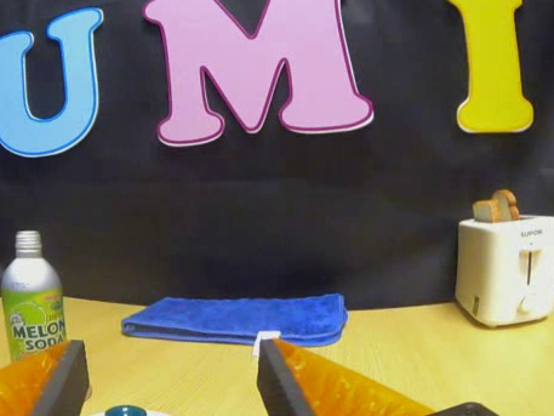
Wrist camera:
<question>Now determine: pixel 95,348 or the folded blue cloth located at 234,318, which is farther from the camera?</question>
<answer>I'd go with the folded blue cloth located at 234,318.</answer>
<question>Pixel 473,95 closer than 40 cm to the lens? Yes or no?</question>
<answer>no</answer>
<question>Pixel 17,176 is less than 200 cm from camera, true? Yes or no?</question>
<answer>yes</answer>
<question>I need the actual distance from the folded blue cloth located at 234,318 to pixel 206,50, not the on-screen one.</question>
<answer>I get 52.6 cm.</answer>
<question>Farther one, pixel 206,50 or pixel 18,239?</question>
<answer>Pixel 206,50 is more distant.</answer>
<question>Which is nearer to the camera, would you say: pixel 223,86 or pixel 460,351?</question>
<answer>The closer one is pixel 460,351.</answer>
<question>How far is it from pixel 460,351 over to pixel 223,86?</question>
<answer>Around 59.4 cm, point to point.</answer>
